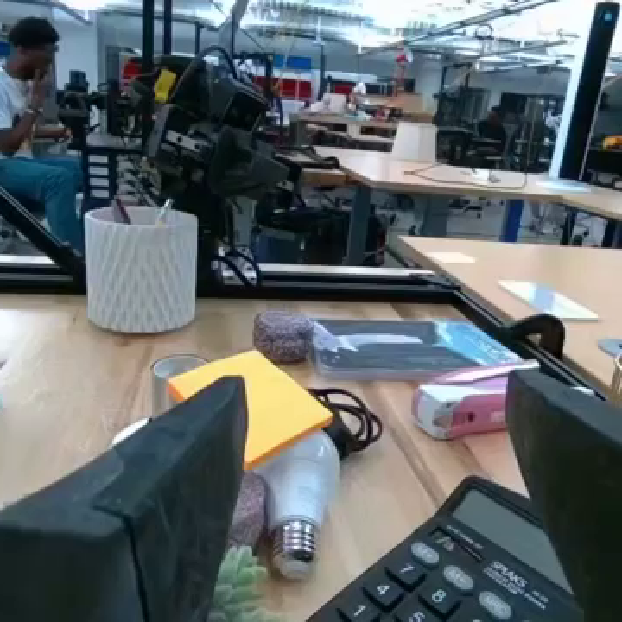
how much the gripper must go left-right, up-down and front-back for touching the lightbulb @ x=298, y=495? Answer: left: 2 cm / down: 16 cm / forward: 16 cm
